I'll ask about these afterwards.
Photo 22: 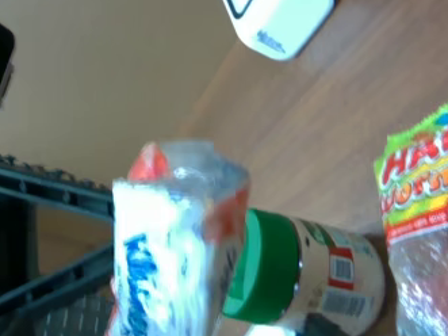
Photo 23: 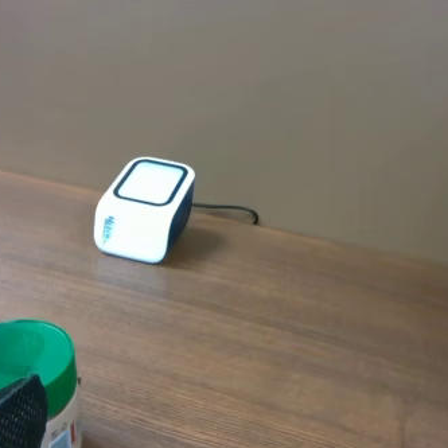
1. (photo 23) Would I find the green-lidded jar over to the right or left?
Left.
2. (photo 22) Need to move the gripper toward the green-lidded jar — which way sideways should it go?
Right.
